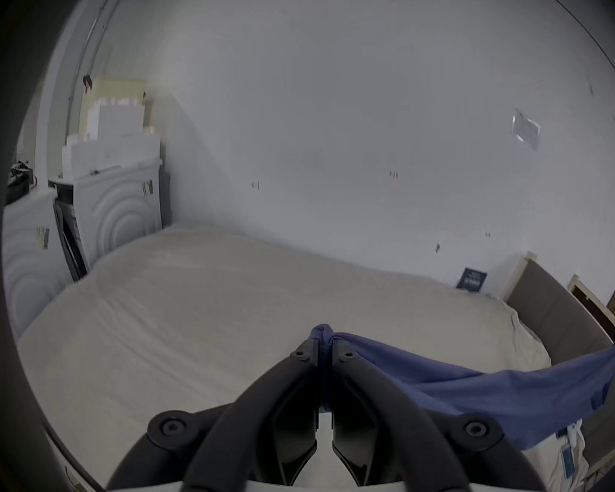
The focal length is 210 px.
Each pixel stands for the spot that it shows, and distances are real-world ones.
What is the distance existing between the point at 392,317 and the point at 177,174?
1373mm

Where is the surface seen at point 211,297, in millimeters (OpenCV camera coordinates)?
(-313, 164, 635)

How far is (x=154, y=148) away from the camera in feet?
3.067

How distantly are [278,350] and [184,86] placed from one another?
1.425 m

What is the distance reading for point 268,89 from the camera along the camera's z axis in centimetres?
83.2

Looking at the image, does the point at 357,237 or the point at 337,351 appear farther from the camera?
the point at 357,237

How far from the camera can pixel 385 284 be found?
2.908ft

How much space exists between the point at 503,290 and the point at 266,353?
1.372 m

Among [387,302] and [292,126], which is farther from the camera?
[292,126]

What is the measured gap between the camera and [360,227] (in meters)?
1.000

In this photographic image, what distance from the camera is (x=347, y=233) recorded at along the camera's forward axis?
1024mm

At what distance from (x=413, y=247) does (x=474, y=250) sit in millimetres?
365

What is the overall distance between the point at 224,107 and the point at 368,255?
1081mm

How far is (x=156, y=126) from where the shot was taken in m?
1.019

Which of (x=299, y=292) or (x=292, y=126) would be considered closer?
(x=299, y=292)

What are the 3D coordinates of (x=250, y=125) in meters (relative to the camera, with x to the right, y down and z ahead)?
(-0.291, -0.590, 0.923)

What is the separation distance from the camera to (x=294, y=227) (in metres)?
1.076

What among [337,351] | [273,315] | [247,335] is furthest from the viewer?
[273,315]

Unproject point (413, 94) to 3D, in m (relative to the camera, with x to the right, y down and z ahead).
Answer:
(0.449, -0.674, 0.702)

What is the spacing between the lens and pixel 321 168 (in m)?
0.935

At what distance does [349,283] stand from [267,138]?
77.2cm

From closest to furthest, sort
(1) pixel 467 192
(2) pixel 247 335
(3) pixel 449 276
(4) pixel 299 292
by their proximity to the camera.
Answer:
(2) pixel 247 335 → (4) pixel 299 292 → (1) pixel 467 192 → (3) pixel 449 276

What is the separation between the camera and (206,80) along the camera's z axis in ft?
2.808
